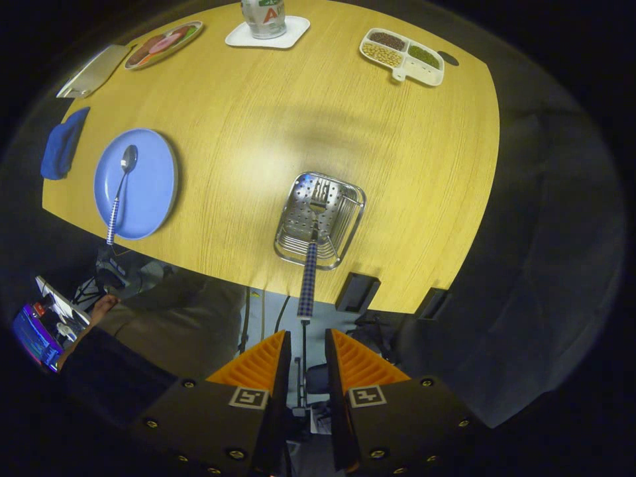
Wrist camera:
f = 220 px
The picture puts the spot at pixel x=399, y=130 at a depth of 27 cm.
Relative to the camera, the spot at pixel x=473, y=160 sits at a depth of 29 cm.
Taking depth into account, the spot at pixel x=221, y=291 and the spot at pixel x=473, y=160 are 75 cm apart.
